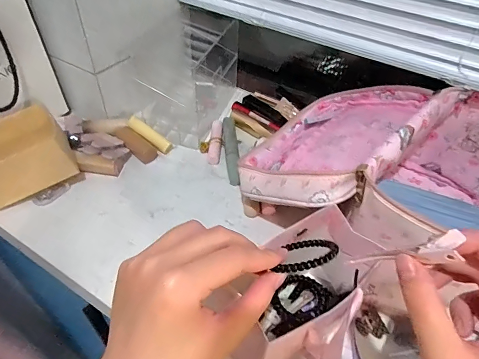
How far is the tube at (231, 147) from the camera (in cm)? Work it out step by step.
Endpoints: (226, 117), (236, 185)
Actual size ~ 10.0 cm
Size in the image = sqrt((236 - 226)**2 + (185 - 117)**2) = 69 px
Focal length ~ 350 px
Distance from the camera = focal length * actual size / size in the image = 350 * 10.0 / 69 = 50.7 cm
